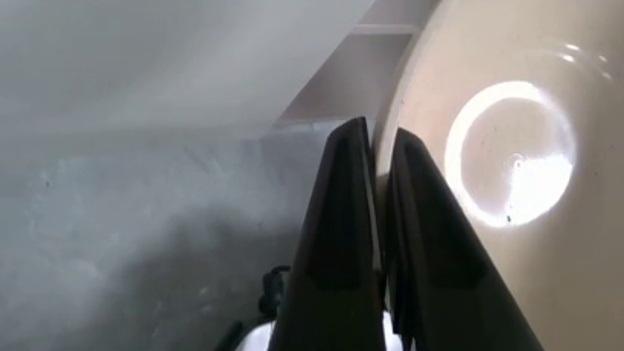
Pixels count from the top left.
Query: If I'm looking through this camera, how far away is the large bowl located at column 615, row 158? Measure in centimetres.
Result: around 16.6 cm
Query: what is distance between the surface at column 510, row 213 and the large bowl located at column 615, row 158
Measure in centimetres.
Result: around 4.1 cm
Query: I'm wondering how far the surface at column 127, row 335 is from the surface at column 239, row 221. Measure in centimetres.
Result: around 22.3 cm
